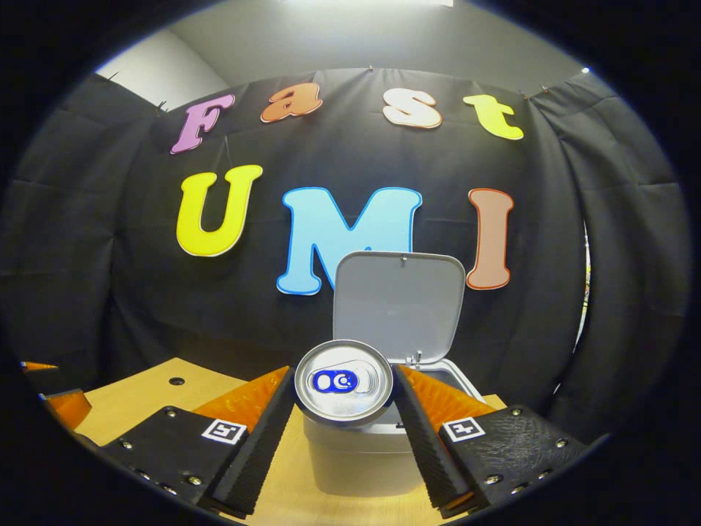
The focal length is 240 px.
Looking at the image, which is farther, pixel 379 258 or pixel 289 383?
pixel 379 258

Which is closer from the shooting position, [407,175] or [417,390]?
[417,390]

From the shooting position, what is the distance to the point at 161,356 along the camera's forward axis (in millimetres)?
556

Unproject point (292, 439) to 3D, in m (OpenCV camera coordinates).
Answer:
(-0.116, 0.408, 0.329)

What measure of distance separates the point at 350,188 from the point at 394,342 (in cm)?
40.8

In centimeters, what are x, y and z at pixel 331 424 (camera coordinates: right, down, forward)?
(-1.0, 10.0, 9.7)

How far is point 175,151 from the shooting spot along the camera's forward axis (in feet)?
1.88

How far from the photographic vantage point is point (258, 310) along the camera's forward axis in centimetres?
55.7

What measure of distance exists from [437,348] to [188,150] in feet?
3.17

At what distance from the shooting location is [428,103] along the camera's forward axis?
21.52 inches

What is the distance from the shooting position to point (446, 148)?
1.742 ft

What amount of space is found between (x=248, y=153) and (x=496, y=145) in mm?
753

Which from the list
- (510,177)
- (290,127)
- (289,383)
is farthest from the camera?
(290,127)

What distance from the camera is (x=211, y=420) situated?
57 mm

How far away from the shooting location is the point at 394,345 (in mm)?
332

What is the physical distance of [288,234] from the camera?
54.8cm

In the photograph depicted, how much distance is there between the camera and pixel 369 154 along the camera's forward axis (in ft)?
1.79

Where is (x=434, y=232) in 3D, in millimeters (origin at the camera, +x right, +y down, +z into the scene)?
(201, -83, 521)

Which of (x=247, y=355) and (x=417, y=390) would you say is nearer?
(x=417, y=390)

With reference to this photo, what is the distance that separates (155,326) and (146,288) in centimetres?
15.9

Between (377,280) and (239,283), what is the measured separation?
0.41m

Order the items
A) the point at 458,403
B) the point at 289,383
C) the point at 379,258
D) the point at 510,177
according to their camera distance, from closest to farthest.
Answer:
1. the point at 458,403
2. the point at 289,383
3. the point at 379,258
4. the point at 510,177

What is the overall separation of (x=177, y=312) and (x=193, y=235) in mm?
292
